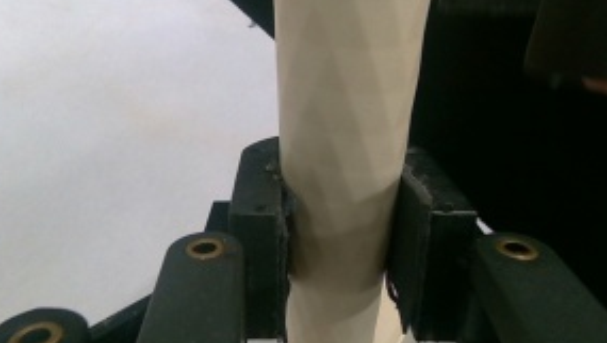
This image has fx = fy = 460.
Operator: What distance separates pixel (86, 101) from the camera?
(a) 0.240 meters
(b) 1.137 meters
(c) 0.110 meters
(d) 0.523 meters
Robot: (a) 0.240 meters
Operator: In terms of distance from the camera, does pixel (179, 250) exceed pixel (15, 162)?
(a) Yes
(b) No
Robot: (b) No
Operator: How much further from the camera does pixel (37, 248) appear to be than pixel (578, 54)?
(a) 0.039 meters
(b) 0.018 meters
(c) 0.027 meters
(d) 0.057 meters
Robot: (d) 0.057 meters
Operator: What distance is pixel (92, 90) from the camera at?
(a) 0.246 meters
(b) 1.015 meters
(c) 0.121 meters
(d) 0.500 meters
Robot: (a) 0.246 meters
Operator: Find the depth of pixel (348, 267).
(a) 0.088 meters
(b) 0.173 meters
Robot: (a) 0.088 meters
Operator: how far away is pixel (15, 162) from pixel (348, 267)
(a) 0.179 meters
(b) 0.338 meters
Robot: (a) 0.179 meters
